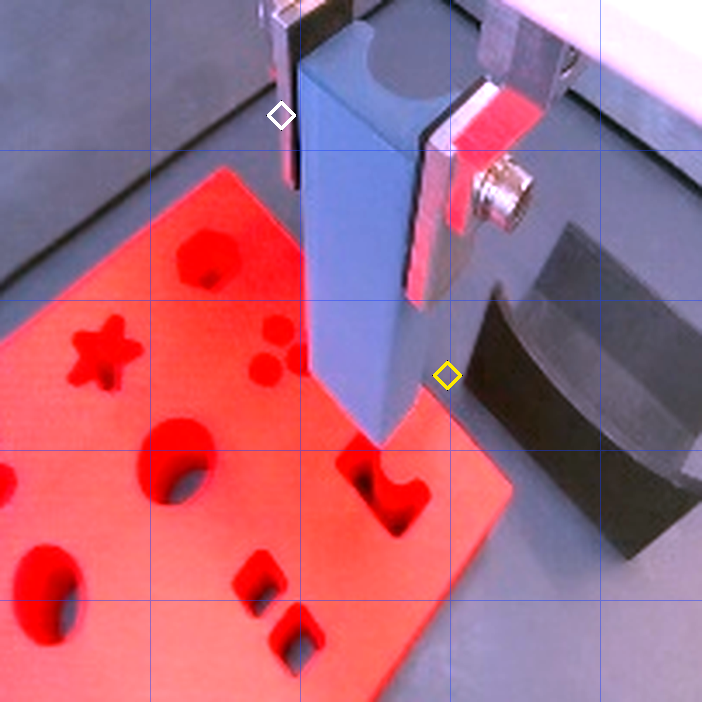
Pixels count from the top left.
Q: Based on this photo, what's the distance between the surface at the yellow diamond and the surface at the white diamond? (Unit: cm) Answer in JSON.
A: {"answer_cm": 23.2}
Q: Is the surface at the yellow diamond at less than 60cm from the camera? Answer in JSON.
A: {"answer": true}
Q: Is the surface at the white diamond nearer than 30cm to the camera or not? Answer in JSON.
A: {"answer": true}
